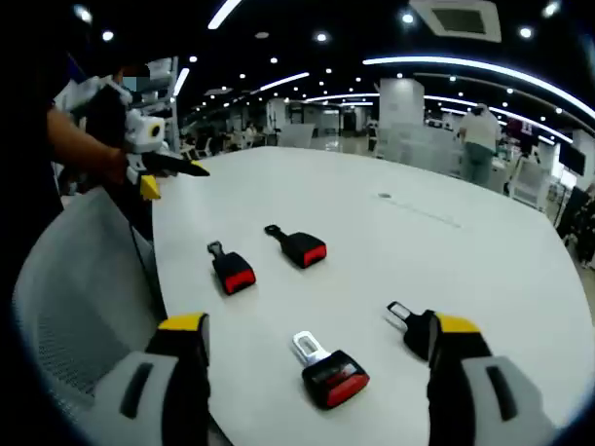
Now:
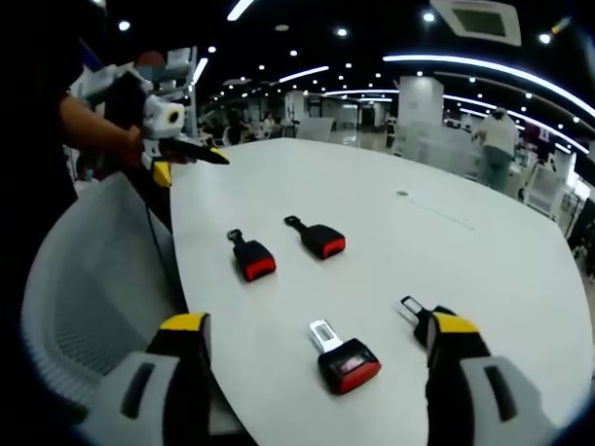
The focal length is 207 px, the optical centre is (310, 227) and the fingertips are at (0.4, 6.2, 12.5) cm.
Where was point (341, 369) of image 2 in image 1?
[328, 383]
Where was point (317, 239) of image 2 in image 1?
[298, 247]
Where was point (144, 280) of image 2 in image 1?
[128, 295]
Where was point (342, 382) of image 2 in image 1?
[328, 396]
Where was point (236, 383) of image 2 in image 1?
[221, 398]
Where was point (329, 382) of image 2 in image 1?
[315, 396]
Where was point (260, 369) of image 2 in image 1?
[244, 384]
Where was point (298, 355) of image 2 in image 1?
[282, 369]
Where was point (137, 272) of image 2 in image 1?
[118, 287]
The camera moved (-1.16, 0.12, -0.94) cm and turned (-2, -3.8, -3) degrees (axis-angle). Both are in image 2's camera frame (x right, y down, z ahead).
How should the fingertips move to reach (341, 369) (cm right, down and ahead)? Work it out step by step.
Same point in image 1: (328, 383)
Lens distortion: too large to triangulate
Depth by eye ≈ 14.8 cm
Right of the camera ≈ 2.7 cm
Down from the camera ≈ 12.5 cm
From the fingertips = (right, down, depth) - fingertips = (2.7, 12.5, 14.8) - (0.4, 6.2, 12.5) = (2.3, 6.3, 2.3) cm
Between the fingers? no
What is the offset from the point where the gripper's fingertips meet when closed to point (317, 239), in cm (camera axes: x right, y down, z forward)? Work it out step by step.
Same point in image 1: (298, 247)
Lens distortion: small
With the camera's turn undone = (298, 247) rotated by (2, 3.8, 3) degrees = (311, 239)
Shift in x = 311 - 317 = -6 px, too small to triangulate
Depth by eye ≈ 32.3 cm
Right of the camera = (x - centre x) · depth / focal length = (317 - 310) · 32.3 / 207 = 1.1 cm
Down from the camera = (y - centre y) · depth / focal length = (239 - 227) · 32.3 / 207 = 1.9 cm
From the fingertips = (right, down, depth) - fingertips = (1.1, 1.9, 32.3) - (0.4, 6.2, 12.5) = (0.7, -4.3, 19.8) cm
Between the fingers? no
